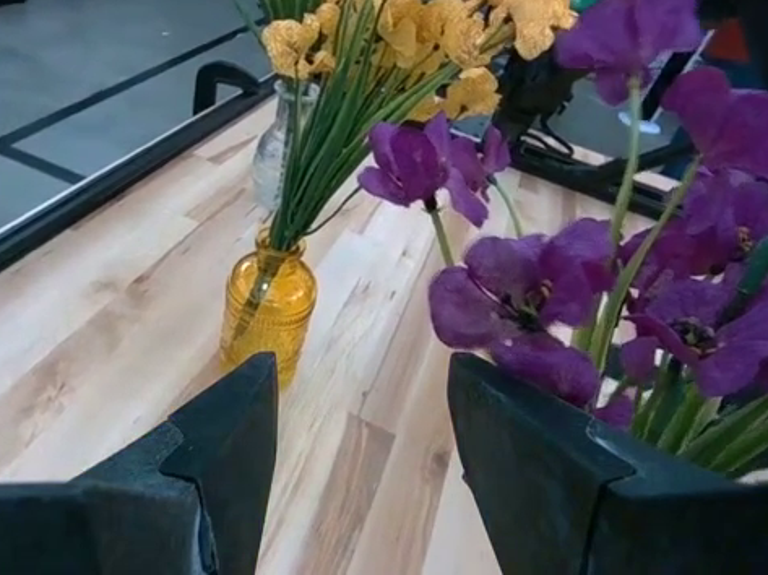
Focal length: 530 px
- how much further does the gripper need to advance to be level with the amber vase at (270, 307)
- The amber vase at (270, 307) is 9.3 inches ahead.
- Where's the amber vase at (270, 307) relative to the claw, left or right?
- Pretty sure it's left.
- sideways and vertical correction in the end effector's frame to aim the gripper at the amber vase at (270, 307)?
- Move the gripper 1.6 inches left and 3.1 inches down.
